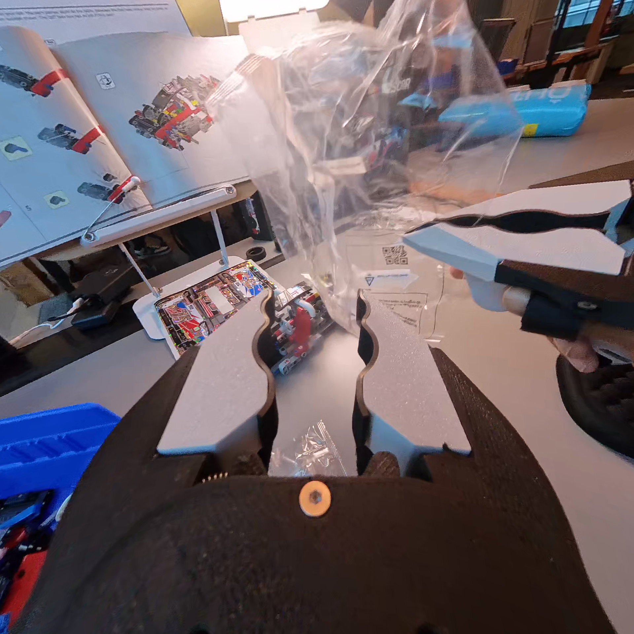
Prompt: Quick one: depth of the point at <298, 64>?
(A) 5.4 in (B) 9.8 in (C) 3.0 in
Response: A

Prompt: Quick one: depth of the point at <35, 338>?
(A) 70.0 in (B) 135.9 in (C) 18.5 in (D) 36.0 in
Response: C

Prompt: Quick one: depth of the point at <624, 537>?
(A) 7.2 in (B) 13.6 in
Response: A

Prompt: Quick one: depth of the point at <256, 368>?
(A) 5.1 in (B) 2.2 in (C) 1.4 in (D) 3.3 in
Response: D

